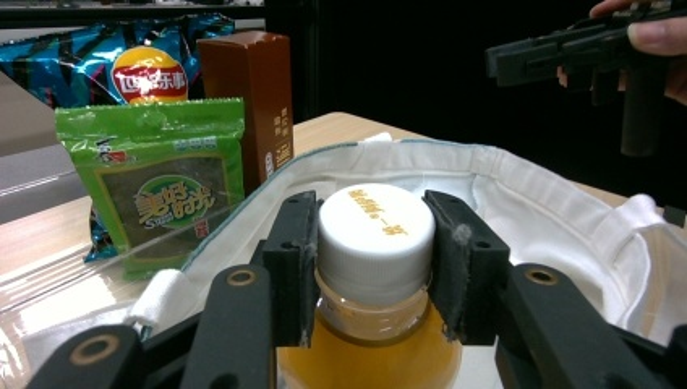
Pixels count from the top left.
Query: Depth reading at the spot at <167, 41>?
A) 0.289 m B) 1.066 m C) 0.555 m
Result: A
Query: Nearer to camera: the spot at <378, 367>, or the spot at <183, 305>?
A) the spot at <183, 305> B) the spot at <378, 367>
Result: B
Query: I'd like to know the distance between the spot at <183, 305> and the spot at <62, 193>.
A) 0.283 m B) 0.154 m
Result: A
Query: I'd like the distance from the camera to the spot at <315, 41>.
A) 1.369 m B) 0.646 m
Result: A
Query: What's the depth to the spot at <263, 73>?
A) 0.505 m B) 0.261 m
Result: B
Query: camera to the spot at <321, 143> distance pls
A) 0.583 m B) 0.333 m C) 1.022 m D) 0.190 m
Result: A
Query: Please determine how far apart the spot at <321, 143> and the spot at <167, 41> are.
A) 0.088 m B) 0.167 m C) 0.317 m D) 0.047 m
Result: C
